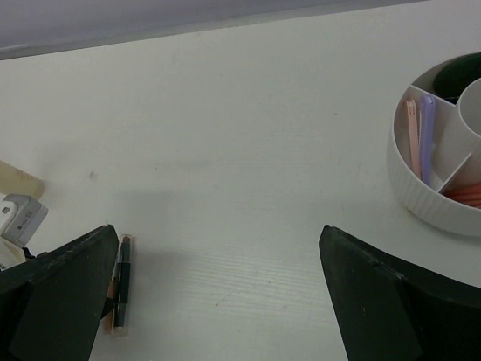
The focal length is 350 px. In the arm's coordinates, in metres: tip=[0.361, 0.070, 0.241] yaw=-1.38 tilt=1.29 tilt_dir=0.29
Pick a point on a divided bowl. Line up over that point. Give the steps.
Divided bowl: pixel (429, 205)
Going straight down, the gripper lands at: (293, 294)
Gap right in the image ≈ 0.127 m
Gap up in the image ≈ 0.059 m
Image right, in the arm's axes = (cos(yaw), sin(yaw)) = (cos(-1.38), sin(-1.38)) = (0.190, -0.982)
Image up, in the arm's axes = (-sin(yaw), cos(yaw)) = (0.982, 0.190)
Move = gap right · image right + gap up · image up = 0.127 · (0.190, -0.982) + 0.059 · (0.982, 0.190) = (0.082, -0.114) m
Goal = tip + move = (0.361, 0.070) + (0.082, -0.114) = (0.443, -0.044) m
Length of the move = √(0.082² + (-0.114)²) = 0.140 m
Lined up to begin with (within 0.02 m)? 0.140 ≥ 0.02, so no
